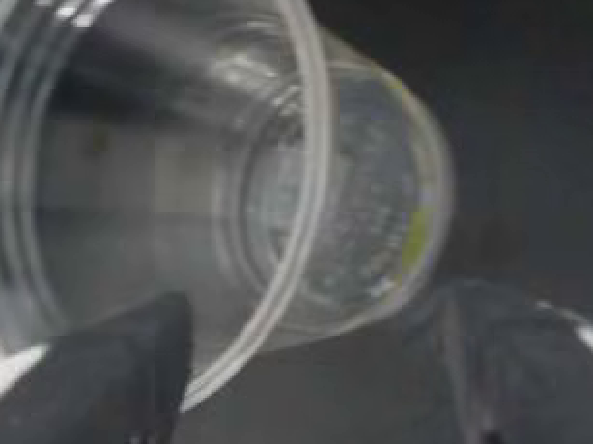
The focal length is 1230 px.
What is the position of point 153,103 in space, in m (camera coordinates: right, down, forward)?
(-0.031, -0.026, 0.269)

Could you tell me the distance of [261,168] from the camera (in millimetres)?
286

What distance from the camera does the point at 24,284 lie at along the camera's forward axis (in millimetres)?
242

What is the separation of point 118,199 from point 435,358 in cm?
7.6

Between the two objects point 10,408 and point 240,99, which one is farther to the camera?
point 240,99

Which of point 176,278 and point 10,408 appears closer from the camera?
point 10,408

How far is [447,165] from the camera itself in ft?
0.845

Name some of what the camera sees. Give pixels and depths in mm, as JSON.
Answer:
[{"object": "cup", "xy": [163, 130], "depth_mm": 272}]

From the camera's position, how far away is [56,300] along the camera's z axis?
0.245 metres

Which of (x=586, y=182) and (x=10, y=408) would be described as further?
(x=586, y=182)

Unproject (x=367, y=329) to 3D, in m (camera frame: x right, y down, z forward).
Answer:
(0.015, 0.023, 0.264)

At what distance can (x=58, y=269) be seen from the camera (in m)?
0.249

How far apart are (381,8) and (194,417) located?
104 millimetres

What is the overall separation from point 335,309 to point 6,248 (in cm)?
7.2

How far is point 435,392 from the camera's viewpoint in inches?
9.92

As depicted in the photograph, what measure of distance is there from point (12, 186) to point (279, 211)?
6.4 cm

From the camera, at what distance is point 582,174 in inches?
9.41

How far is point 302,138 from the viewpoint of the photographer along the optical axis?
11.00 inches
